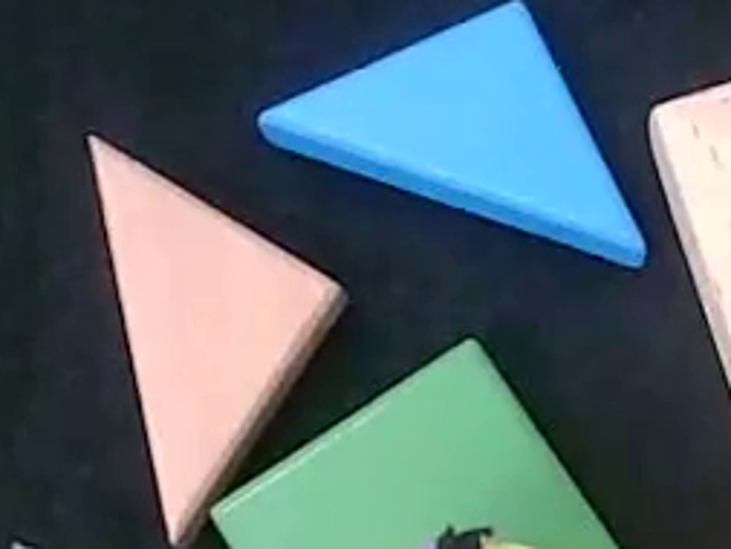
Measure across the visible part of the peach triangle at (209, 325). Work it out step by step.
Actual size: about 2.5 cm
Endpoints: (127, 342), (342, 299)
Size in pixels = sqrt((342 - 127)^2 + (342 - 299)^2) = 219 px
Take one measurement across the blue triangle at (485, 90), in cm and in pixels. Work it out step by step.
Actual size: about 2.5 cm
Endpoints: (447, 203), (517, 1)
Size in pixels = sqrt((517 - 447)^2 + (203 - 1)^2) = 214 px
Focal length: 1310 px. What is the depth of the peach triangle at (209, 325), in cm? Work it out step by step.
Distance from the camera = focal length * actual size / size in pixels = 1310 * 2.5 / 219 = 15.0 cm
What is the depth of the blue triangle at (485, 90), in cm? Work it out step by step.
Distance from the camera = focal length * actual size / size in pixels = 1310 * 2.5 / 214 = 15.3 cm
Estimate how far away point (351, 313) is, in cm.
15.5
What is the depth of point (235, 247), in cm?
14.9
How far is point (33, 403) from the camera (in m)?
0.155
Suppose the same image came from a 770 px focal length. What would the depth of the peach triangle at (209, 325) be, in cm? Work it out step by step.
Distance from the camera = focal length * actual size / size in pixels = 770 * 2.5 / 219 = 8.8 cm
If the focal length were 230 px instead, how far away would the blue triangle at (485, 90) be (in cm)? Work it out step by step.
Distance from the camera = focal length * actual size / size in pixels = 230 * 2.5 / 214 = 2.7 cm
